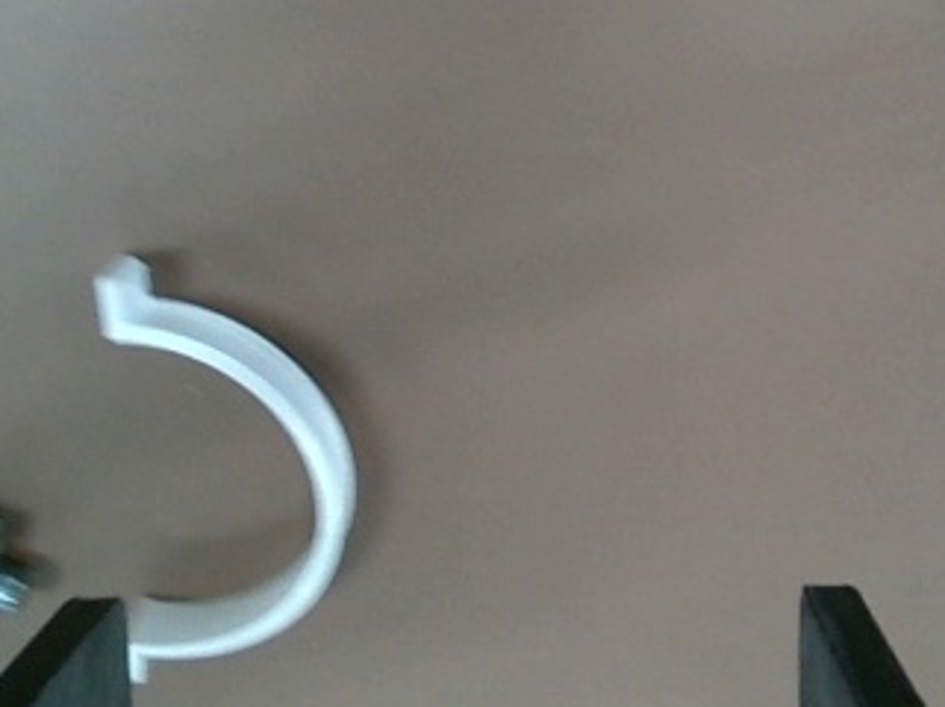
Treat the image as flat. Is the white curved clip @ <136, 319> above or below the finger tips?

Above.

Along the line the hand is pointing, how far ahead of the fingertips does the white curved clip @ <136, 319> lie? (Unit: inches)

10.8 inches.

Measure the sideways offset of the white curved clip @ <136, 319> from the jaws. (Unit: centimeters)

14.6 centimeters left.

